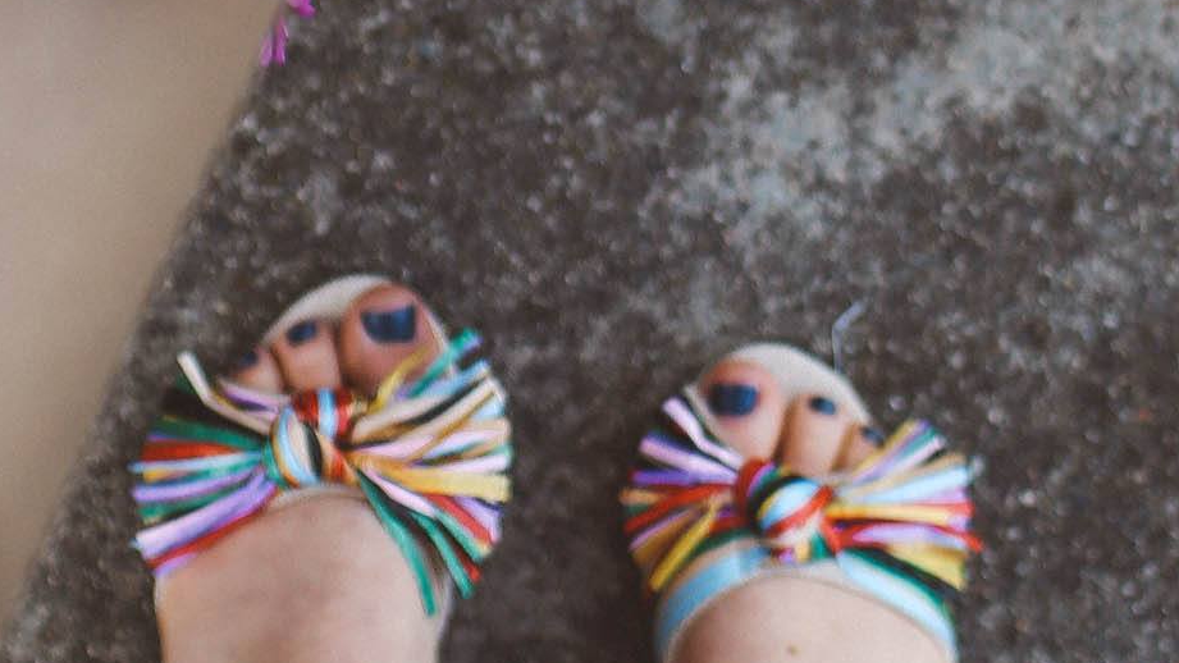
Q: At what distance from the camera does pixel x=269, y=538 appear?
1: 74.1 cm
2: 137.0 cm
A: 1: 74.1 cm
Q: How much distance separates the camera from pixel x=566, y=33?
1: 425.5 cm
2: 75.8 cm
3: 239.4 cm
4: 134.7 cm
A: 2: 75.8 cm
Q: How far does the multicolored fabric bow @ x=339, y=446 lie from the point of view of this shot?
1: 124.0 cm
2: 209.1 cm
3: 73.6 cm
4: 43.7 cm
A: 3: 73.6 cm
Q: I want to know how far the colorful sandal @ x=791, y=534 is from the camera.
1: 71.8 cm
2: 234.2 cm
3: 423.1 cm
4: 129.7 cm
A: 1: 71.8 cm
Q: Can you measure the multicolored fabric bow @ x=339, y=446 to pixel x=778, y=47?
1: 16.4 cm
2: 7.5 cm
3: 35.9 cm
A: 1: 16.4 cm
